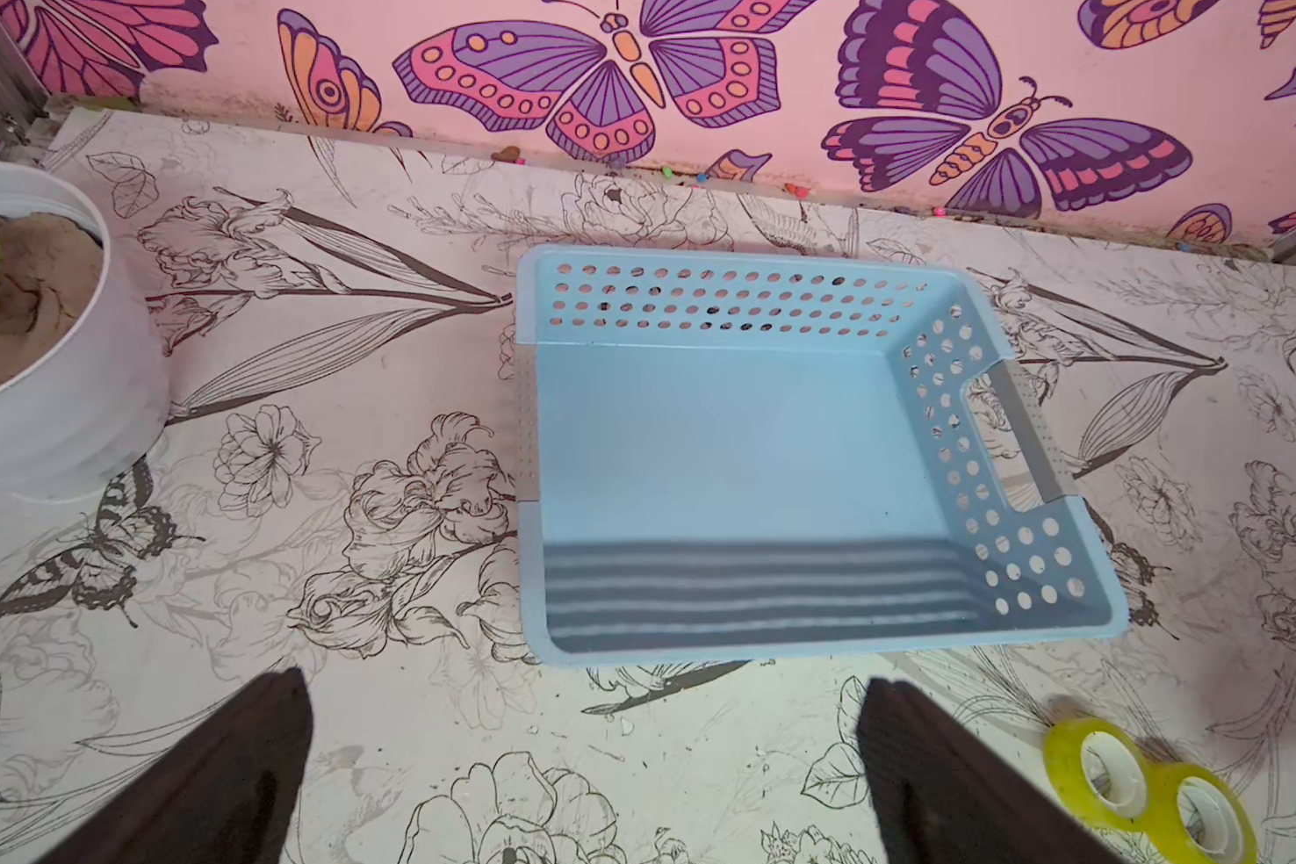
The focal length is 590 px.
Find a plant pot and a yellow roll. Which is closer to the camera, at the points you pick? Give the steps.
Plant pot: at (55, 431), depth ≈ 25.7 cm
Yellow roll: at (1085, 742), depth ≈ 32.0 cm
Depths: 25.7 < 32.0
Answer: plant pot
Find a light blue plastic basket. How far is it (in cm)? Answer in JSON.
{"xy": [764, 500], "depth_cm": 37.0}
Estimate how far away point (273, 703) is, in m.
0.086
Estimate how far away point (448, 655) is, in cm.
30.6
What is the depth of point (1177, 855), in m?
0.297
